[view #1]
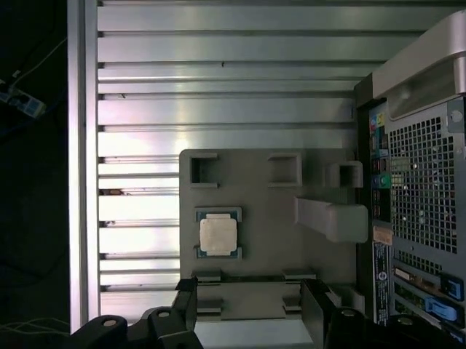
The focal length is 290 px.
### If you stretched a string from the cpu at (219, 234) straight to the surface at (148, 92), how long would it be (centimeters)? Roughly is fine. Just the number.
19

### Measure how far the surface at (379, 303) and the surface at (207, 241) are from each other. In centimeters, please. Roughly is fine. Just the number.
22

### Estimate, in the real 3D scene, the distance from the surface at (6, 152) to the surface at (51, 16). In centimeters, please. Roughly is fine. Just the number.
57

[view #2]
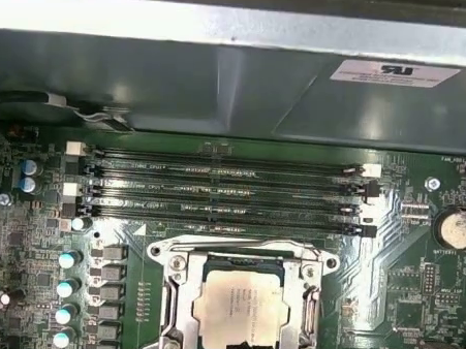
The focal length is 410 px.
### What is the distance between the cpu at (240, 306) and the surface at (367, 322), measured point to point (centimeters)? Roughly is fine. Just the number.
7

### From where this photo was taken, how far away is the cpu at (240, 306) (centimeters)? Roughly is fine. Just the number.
21

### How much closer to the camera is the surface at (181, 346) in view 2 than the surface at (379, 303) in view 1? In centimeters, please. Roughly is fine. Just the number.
13

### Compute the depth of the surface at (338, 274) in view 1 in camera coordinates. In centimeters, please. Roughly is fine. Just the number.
35

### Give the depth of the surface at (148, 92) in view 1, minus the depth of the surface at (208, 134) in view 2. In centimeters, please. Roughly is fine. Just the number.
13

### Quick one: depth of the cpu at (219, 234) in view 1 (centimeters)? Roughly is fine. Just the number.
34

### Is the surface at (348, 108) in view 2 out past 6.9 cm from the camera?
Yep.

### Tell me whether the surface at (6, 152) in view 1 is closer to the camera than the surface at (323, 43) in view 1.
Nope.

